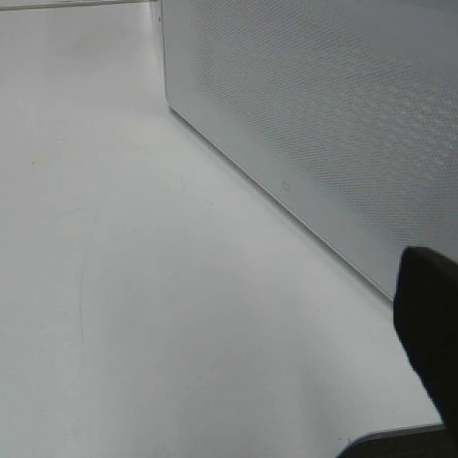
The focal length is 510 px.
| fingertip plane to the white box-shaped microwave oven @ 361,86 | 8.3 inches |
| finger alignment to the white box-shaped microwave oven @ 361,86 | Right 4.1 inches, up 0.8 inches |
